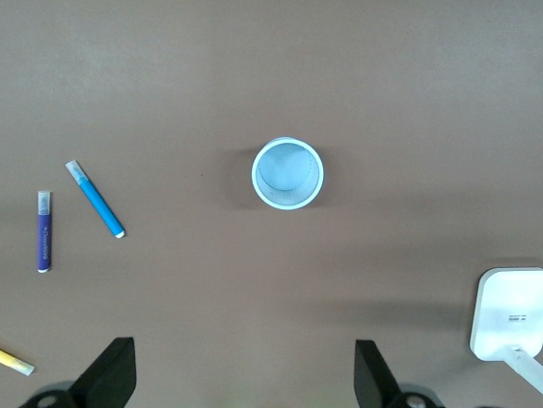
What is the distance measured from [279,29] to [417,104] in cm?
22.5

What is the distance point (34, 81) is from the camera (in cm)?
53.0

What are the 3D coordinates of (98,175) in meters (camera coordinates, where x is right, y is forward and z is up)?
(-0.259, 0.562, 0.043)

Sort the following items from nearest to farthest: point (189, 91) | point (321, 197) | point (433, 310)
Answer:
point (189, 91)
point (321, 197)
point (433, 310)

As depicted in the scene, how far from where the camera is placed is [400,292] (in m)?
0.613

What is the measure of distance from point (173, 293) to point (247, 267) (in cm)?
13.1

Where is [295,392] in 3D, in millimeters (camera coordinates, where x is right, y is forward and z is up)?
(43, 656, -337)

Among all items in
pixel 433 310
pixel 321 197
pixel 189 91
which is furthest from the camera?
pixel 433 310

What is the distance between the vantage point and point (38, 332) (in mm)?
623

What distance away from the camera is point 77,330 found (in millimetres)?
622

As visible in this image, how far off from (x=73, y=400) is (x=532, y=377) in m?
0.654

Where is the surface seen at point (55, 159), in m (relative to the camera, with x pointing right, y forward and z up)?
(-0.322, 0.556, 0.066)

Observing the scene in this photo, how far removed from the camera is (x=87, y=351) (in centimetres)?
63.2

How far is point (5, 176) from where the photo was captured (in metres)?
0.561

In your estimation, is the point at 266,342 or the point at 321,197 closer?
the point at 321,197

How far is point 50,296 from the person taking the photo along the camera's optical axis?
608 mm

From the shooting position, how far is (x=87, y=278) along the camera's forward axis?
0.601m

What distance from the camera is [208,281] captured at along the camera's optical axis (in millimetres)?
604

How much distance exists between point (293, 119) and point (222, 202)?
0.164m

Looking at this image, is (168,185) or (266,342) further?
(266,342)

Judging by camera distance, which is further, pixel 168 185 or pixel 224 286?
pixel 224 286

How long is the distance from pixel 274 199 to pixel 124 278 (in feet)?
0.945

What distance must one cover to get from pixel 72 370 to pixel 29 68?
49.6cm
